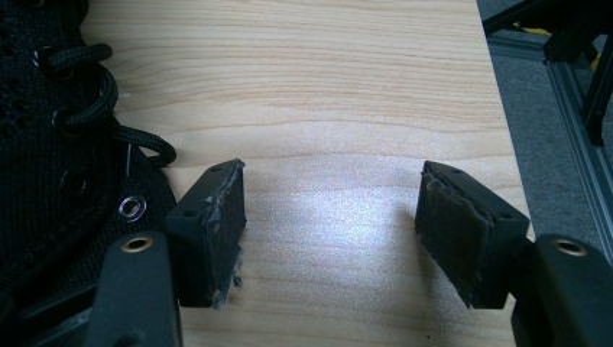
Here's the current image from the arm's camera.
<question>As seen in the photo, which lies farther from the camera: the surface at (149, 224) or the metal rail near (581, 165)?</question>
<answer>The metal rail near (581, 165) is the more distant one.</answer>
<question>How much distance separates the camera from the surface at (38, 68) (cm)?</question>
<answer>8.4 cm or so.</answer>
<question>How far away from the viewer does the surface at (592, 28) sit (cm)?</question>
<answer>89.9 cm.</answer>
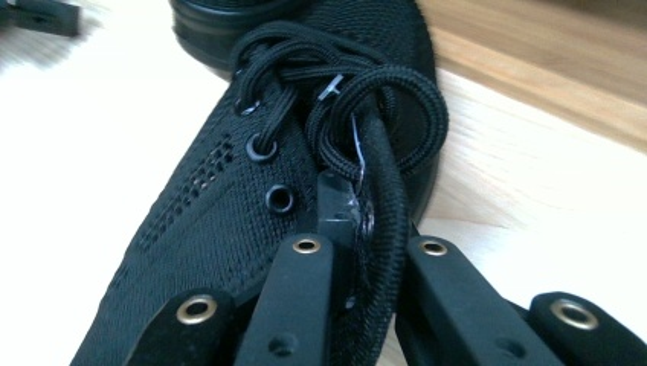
<question>As seen in the photo, which lies farther from the camera: the surface at (489, 191) or the surface at (305, 122)?</question>
<answer>The surface at (489, 191) is the more distant one.</answer>
<question>How much distance separates the camera from the surface at (601, 182) (cm)?</question>
<answer>16.7 cm or so.</answer>
<question>How far away from the viewer does the surface at (57, 214) sit (cm)?</question>
<answer>18.7 cm.</answer>
